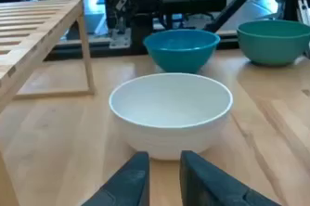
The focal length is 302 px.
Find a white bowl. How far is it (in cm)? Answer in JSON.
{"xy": [171, 113], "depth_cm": 43.9}
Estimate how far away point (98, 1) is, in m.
1.041
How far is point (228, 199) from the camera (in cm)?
6.9
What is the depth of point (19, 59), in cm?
22.2
